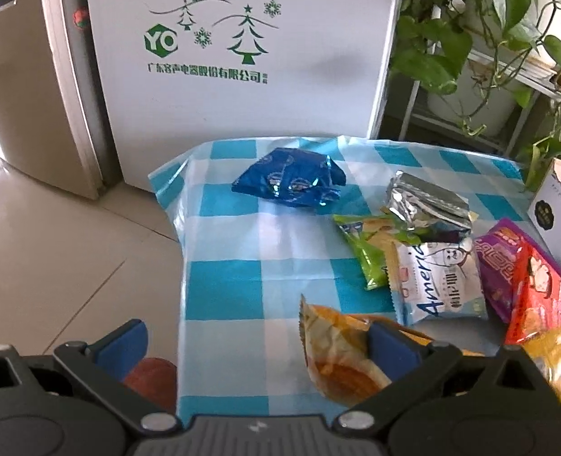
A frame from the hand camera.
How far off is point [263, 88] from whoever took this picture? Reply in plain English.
Depth: 454 mm.
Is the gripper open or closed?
Open
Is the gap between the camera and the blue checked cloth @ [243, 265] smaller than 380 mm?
yes
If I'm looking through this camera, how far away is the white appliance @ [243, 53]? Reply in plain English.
Around 427 mm.
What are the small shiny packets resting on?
A table covered with a cloth
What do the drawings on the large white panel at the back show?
They show green trees and snowflake-like shapes.
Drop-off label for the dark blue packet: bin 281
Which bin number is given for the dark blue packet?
Bin 281
